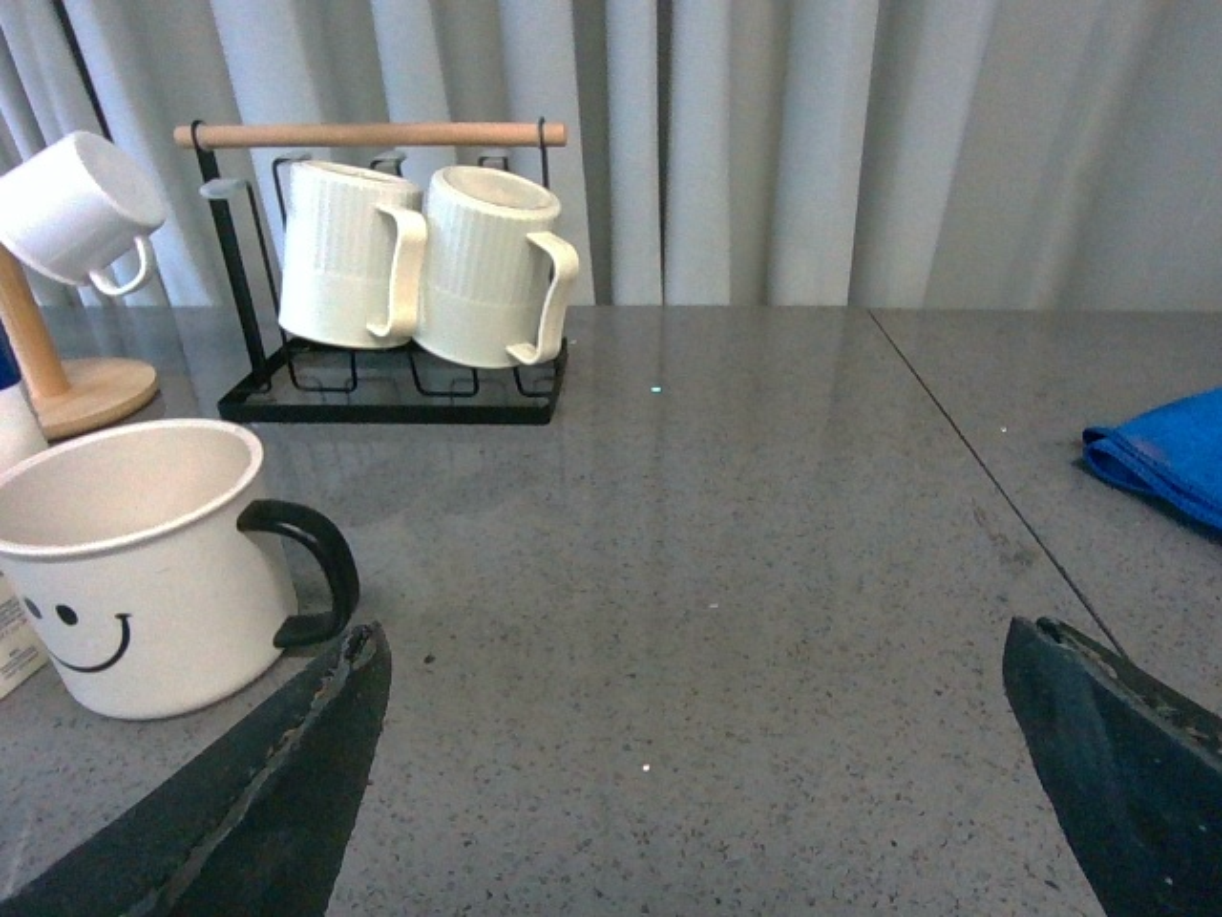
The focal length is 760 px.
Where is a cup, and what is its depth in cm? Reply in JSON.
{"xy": [134, 564], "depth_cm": 24.8}
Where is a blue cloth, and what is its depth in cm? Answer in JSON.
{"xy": [1167, 455], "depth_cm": 40.6}
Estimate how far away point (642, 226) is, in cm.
69.9
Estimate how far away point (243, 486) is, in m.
0.272
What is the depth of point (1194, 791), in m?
0.070
